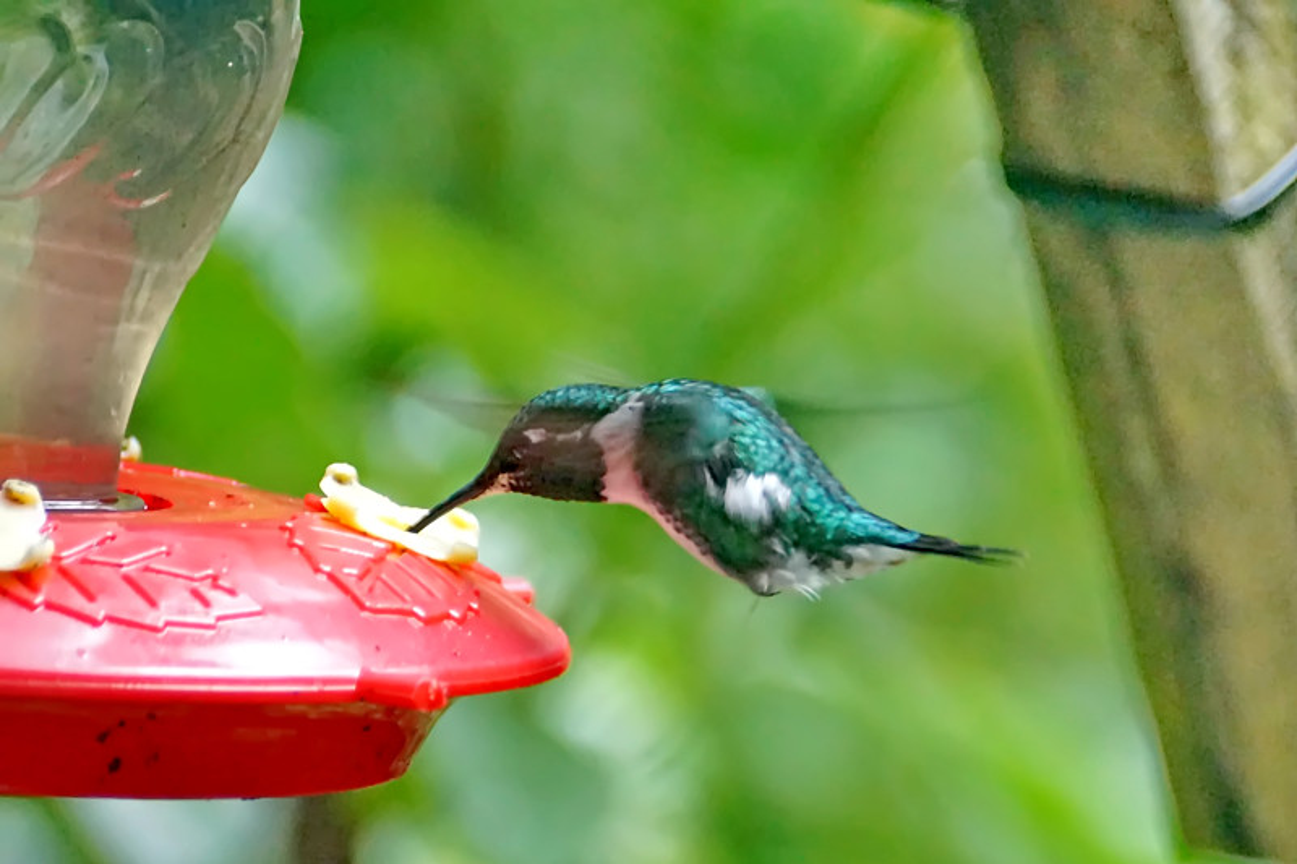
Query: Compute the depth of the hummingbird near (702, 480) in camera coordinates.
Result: 24.5 centimeters
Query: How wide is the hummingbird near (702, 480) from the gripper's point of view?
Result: 2.0 centimeters
